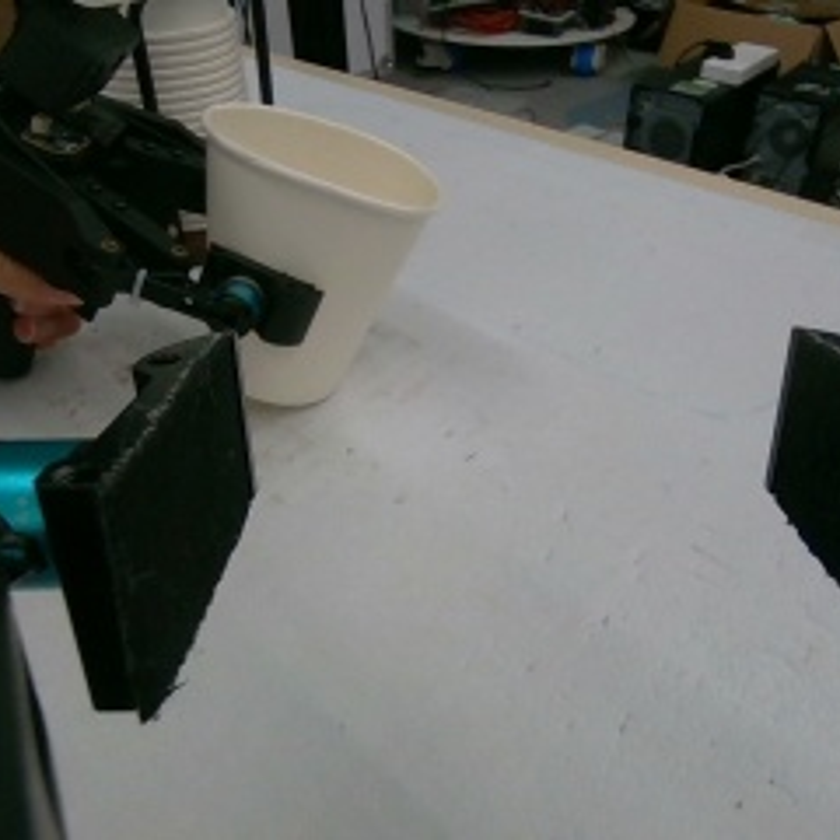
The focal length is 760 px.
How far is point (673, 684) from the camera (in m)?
0.209
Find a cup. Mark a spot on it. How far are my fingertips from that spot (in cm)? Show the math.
Where the fingertips would meet: pixel (510, 463), depth ~ 11.2 cm
Cup: pixel (320, 194), depth ~ 23.4 cm
Forward = object depth - fingertip depth = 23.4 - 11.2 = 12.2 cm
Right of the fingertips ~ -4.9 cm
Down from the fingertips ~ -7.6 cm
Total distance = sqrt(forward**2 + right**2 + down**2) = sqrt(12.2**2 + (-4.9)**2 + (-7.6)**2) = 15.2 cm
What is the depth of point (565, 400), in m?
0.303
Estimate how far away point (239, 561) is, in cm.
24.1
